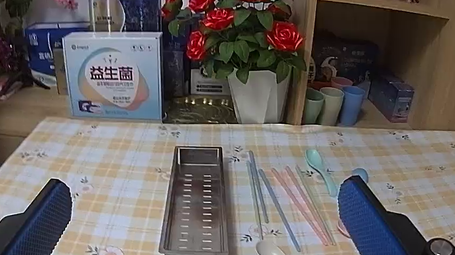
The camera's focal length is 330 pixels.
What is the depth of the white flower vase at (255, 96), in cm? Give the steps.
Actual size ≈ 13.7 cm
Edges: (232, 97), (285, 96)
Size in pixels = √((285 − 232)² + (97 − 96)²) = 53 px
Depth = focal length × actual size ÷ size in pixels = 330 × 13.7 ÷ 53 = 85.3 cm
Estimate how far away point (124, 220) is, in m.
0.517
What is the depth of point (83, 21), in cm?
111.8
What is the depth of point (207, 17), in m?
0.699
